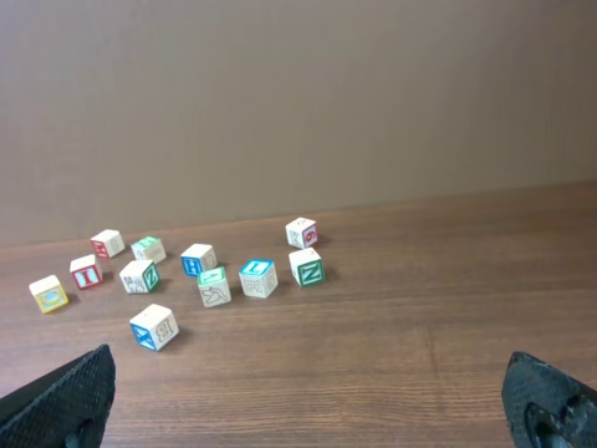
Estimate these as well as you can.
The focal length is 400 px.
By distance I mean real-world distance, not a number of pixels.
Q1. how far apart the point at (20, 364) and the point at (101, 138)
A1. 33.7 cm

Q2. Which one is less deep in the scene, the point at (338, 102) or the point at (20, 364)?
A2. the point at (20, 364)

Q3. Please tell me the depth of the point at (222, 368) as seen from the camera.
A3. 36.0 cm

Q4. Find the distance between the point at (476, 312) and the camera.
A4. 37.0 cm

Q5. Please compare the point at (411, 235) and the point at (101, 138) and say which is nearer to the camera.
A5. the point at (411, 235)

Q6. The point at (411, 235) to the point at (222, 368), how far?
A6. 28.9 cm

